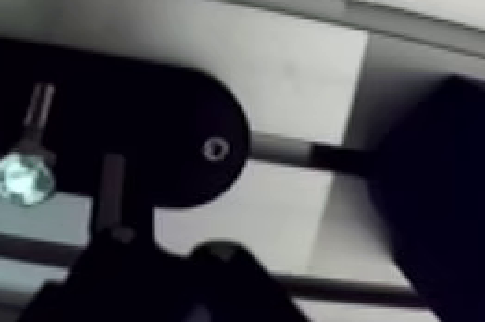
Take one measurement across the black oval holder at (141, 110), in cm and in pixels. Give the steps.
True span ≈ 4.3 cm
Opposite edges: (75, 192), (98, 54)
Apparent span = √((98 - 75)² + (192 - 54)²) = 140 px
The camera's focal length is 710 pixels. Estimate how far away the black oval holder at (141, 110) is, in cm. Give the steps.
Depth = focal length × true span / apparent span = 710 × 4.3 / 140 = 21.8 cm
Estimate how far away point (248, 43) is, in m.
0.226
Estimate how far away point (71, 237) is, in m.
0.241
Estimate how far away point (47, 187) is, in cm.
17.8
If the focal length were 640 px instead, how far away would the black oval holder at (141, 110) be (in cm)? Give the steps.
Depth = focal length × true span / apparent span = 640 × 4.3 / 140 = 19.7 cm
